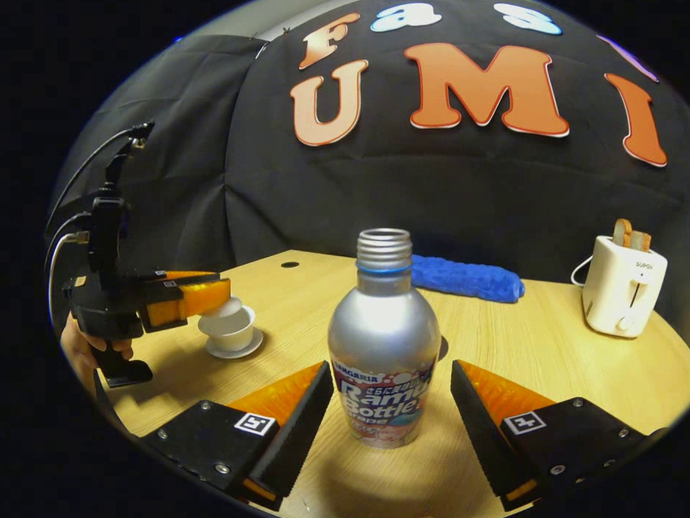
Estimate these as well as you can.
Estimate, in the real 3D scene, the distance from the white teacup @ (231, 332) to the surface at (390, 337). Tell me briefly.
Just about 25.6cm.

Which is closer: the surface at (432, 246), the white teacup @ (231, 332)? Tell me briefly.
The white teacup @ (231, 332), by the look of it.

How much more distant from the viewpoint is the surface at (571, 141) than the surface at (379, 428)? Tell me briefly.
About 13.7cm.

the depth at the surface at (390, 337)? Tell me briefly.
It's roughly 10.2cm from the lens.

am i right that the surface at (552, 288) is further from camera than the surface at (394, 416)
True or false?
true

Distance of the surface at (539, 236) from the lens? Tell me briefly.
I'd say 40.3cm.

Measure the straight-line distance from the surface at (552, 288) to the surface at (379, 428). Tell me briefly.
Around 55.7cm, point to point.

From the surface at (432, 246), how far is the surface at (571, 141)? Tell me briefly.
Looks like 46.5cm.

